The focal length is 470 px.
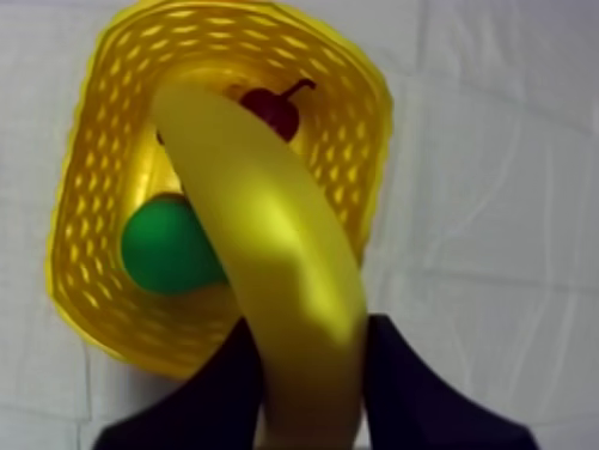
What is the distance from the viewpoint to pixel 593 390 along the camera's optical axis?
0.452 meters

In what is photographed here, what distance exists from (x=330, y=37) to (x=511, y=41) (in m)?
0.239

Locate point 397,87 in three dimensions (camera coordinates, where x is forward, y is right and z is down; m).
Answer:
(0.367, 0.080, -0.113)

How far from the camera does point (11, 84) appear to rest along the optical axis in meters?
0.302

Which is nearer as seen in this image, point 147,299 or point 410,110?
point 147,299

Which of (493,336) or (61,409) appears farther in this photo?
(493,336)

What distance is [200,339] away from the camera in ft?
0.951

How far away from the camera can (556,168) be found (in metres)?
0.409

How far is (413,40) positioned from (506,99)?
4.20 inches

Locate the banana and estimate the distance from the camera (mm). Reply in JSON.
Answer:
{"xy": [263, 229], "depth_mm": 96}

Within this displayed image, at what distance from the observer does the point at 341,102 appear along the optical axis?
0.303 meters

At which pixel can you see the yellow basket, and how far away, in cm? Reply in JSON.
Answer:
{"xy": [85, 216], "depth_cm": 25.8}

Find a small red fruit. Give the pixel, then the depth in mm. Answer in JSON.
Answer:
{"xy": [275, 109], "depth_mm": 309}

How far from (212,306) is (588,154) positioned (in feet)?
1.315

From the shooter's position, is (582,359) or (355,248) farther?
(582,359)

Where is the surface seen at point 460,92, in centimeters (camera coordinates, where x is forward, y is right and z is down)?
(38.0, 14.1, -11.7)

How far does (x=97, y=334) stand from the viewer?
0.240m

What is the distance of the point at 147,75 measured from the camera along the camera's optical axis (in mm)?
289

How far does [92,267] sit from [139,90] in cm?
11.9

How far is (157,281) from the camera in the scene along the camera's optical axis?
0.285 meters

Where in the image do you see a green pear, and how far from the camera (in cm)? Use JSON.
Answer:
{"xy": [160, 244], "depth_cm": 28.1}
